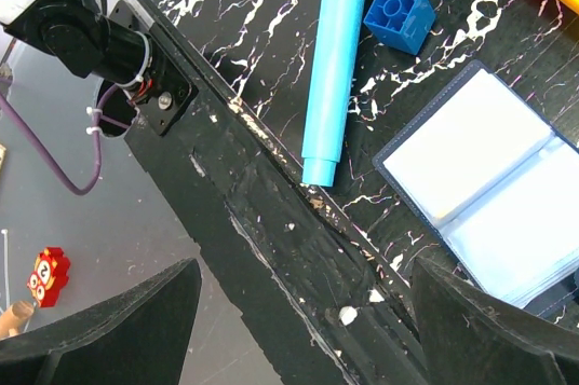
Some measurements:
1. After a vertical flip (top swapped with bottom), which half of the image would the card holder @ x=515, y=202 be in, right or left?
right
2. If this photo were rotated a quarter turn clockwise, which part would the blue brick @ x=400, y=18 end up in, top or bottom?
bottom
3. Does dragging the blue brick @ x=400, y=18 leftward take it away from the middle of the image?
no
